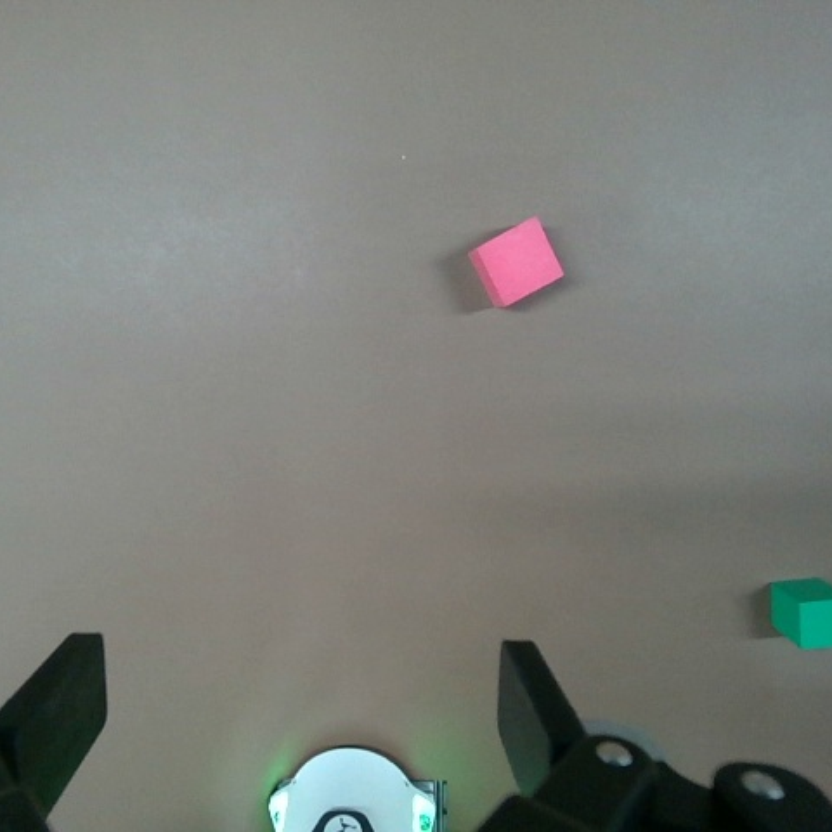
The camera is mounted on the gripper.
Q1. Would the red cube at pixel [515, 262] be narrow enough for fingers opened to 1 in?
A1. No.

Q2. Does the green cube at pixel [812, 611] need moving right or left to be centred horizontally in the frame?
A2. Left.

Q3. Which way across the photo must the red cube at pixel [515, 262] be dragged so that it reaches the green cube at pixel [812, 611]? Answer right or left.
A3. Right.

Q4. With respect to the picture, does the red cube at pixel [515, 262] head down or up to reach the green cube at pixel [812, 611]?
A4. Down.

